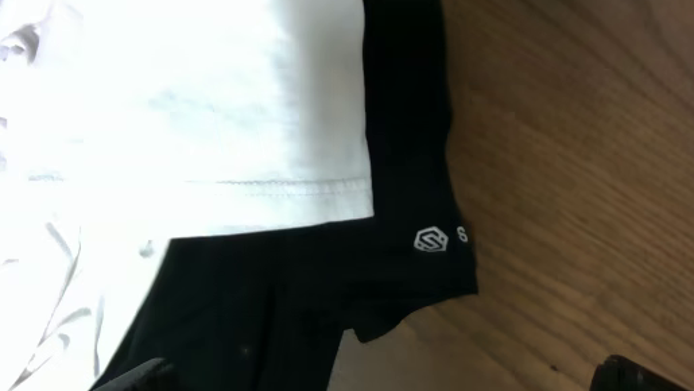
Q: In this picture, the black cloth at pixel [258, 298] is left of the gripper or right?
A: To reach the black cloth at pixel [258, 298], the hand has to go left.
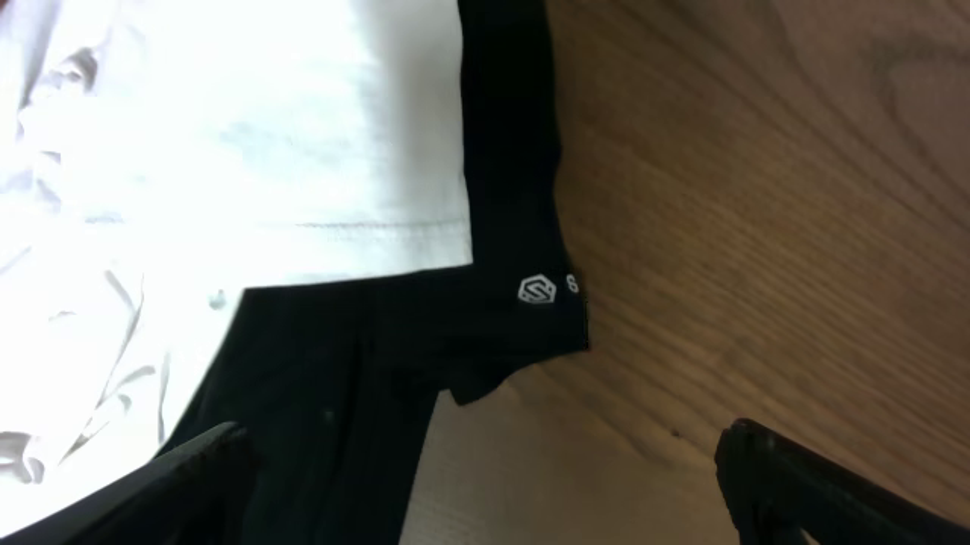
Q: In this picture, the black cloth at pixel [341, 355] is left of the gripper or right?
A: To reach the black cloth at pixel [341, 355], the hand has to go left.
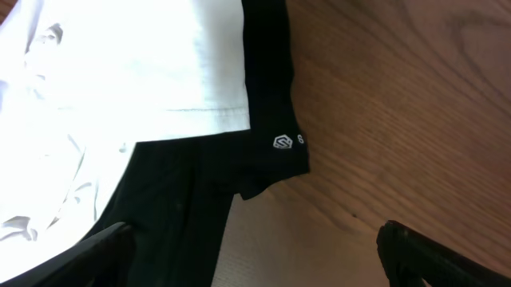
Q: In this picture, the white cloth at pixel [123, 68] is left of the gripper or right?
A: To reach the white cloth at pixel [123, 68], the hand has to go left.
